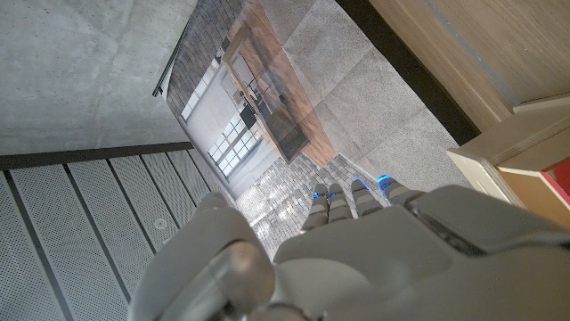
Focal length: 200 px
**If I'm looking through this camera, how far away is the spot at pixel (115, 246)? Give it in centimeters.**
112.5

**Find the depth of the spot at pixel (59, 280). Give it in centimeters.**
92.0

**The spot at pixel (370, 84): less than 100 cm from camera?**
Yes

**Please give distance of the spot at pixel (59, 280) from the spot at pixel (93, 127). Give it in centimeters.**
75.3

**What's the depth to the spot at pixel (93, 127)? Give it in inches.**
46.3

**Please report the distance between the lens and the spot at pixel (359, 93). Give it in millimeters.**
602

